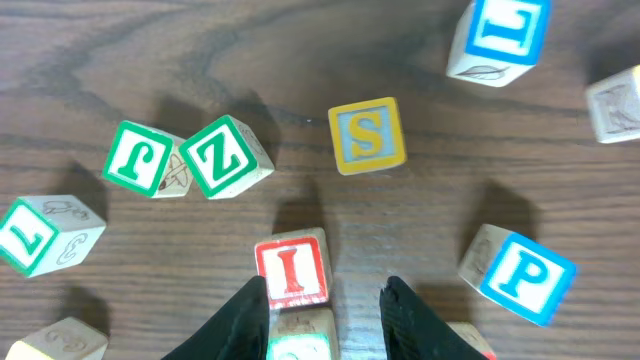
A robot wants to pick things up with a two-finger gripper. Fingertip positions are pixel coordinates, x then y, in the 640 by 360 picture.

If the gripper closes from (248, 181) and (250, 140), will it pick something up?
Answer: No

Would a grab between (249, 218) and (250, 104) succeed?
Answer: Yes

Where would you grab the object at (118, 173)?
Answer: [[200, 119], [203, 207]]

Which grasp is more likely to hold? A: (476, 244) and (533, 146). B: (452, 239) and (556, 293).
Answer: B

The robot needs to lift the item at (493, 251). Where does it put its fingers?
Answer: [[429, 228], [578, 312]]

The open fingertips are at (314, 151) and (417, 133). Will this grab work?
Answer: Yes

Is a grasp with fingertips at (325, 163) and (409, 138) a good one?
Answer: Yes

